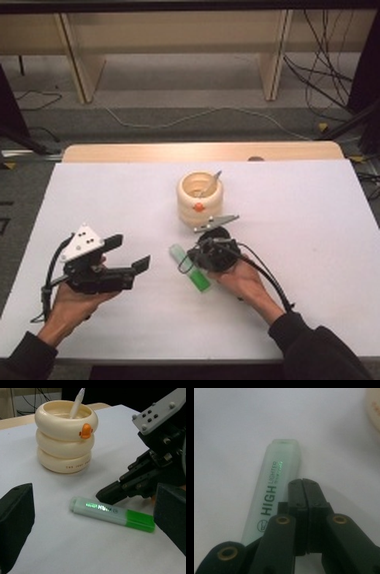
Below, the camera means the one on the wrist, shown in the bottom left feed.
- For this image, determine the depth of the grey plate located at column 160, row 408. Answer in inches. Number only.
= 7.2
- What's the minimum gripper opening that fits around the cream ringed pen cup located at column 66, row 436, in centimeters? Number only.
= 9.5
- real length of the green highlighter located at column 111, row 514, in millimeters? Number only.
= 122
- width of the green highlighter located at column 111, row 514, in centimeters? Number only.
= 2.3
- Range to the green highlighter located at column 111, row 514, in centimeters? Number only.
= 23.4
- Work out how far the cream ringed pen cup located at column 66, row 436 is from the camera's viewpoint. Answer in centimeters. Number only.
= 24.6
